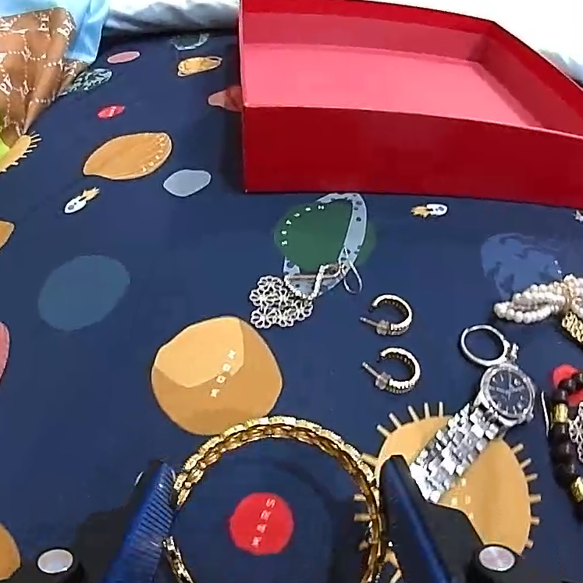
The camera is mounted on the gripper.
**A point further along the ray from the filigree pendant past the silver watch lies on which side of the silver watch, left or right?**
right

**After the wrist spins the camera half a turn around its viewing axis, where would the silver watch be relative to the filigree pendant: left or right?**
left

